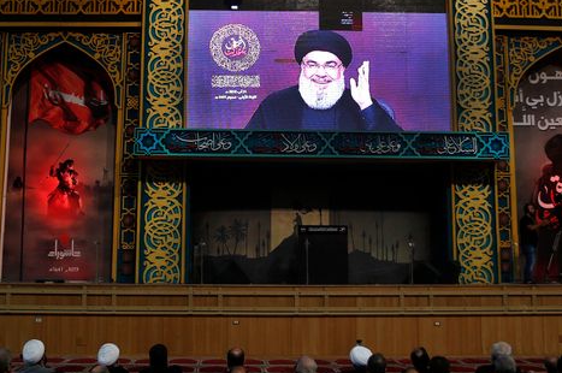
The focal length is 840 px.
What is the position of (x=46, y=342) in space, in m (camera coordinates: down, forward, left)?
(1.83, 9.89, 2.75)

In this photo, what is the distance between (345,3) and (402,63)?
1292mm

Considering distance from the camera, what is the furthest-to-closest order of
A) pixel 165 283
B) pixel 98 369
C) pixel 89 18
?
pixel 89 18
pixel 165 283
pixel 98 369

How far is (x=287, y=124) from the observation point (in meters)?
12.5

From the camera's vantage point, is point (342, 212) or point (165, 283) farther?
point (342, 212)

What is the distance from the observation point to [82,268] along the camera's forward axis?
42.9 feet

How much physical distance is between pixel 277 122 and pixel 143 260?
2811mm

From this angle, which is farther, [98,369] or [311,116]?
[311,116]

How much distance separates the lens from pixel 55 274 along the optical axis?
514 inches

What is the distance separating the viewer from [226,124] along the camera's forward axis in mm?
12437

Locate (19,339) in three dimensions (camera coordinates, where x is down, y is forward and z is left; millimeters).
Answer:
(1784, 9785, 3037)

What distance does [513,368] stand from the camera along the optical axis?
221 inches

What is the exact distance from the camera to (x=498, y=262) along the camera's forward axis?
12.5 meters

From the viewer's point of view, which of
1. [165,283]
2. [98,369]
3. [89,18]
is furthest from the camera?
[89,18]

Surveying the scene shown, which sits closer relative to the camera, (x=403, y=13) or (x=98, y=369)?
(x=98, y=369)

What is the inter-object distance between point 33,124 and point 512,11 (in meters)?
7.83

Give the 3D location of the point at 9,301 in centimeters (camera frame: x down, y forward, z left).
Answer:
(135, 985, 319)

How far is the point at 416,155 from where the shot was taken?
40.4ft

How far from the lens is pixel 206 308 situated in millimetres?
9992

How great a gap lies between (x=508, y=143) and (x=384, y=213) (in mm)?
2326

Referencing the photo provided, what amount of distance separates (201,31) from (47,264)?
4324mm

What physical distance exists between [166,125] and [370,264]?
12.9ft

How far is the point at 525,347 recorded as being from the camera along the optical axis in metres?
10.2
